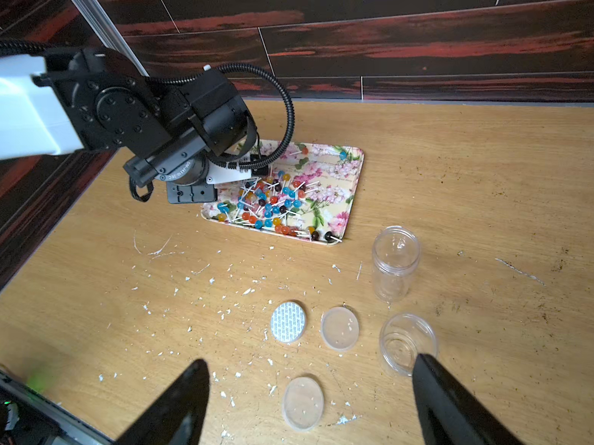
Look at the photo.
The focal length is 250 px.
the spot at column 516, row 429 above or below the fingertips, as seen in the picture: below
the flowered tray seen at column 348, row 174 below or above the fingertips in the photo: above
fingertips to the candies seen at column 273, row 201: 42.0 cm
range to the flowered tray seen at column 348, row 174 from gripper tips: 43.6 cm
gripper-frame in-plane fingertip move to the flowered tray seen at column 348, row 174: 7.8 cm right; 5.1 cm down
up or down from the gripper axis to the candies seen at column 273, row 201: down
